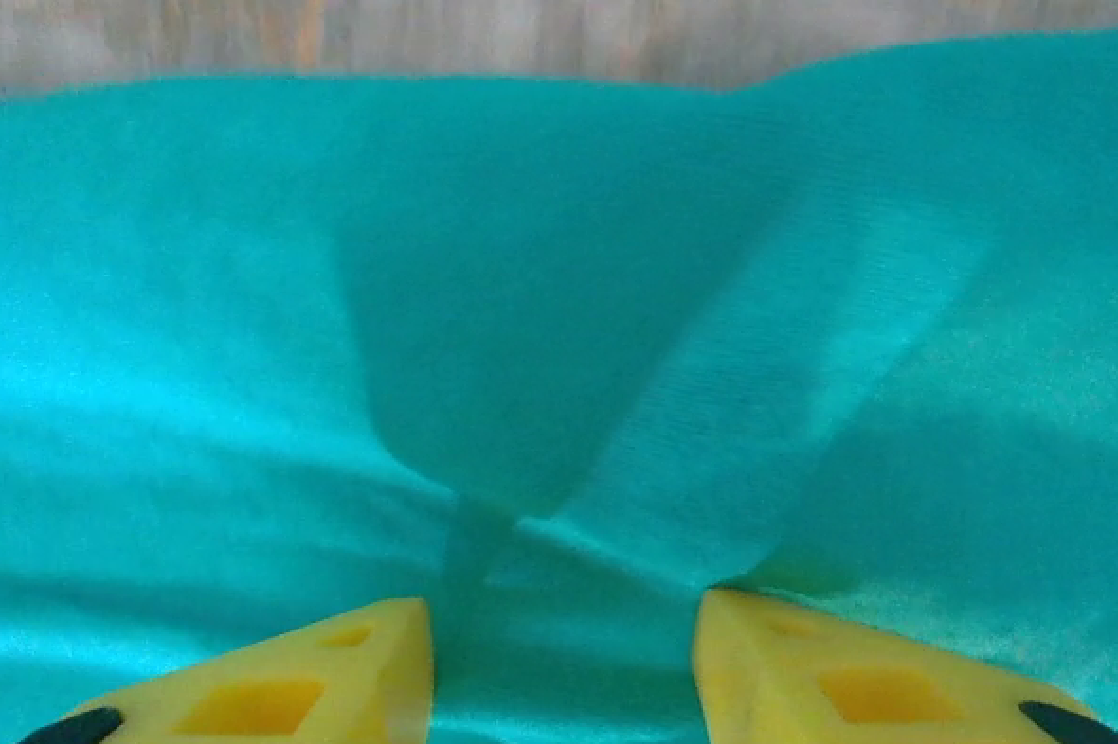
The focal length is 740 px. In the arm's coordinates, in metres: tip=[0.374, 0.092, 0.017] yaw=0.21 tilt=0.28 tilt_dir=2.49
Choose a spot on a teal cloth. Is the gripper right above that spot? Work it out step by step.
Teal cloth: pixel (552, 358)
Where the gripper would land: (569, 629)
Offset right in the picture ≈ -0.001 m
Offset up in the picture ≈ 0.036 m
Picture right, in the arm's axes = (cos(yaw), sin(yaw)) = (cos(0.21), sin(0.21)) = (0.978, 0.208)
Picture up, in the arm's axes = (-sin(yaw), cos(yaw)) = (-0.208, 0.978)
Move = offset right · picture right + offset up · picture up = -0.001 · (0.978, 0.208) + 0.036 · (-0.208, 0.978) = (-0.008, 0.035) m
Goal = tip + move = (0.374, 0.092) + (-0.008, 0.035) = (0.366, 0.127) m
Length of the move = √((-0.008)² + 0.035²) = 0.036 m
Lined up (within 0.02 m)? 0.036 ≥ 0.02, so no
